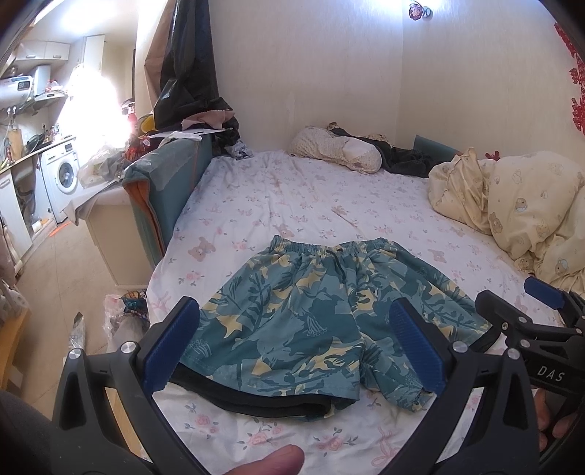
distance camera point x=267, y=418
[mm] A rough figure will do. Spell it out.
two hundred nine millimetres

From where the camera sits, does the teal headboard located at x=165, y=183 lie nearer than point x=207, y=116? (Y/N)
Y

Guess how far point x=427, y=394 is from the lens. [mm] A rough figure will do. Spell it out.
two hundred nineteen millimetres

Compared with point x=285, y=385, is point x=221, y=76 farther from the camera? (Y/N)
Y

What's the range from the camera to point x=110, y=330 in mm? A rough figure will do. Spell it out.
five hundred ninety millimetres

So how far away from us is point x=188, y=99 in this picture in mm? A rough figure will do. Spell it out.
nine hundred two millimetres

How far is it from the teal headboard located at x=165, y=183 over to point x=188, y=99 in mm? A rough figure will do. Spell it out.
seven hundred eighty-two millimetres

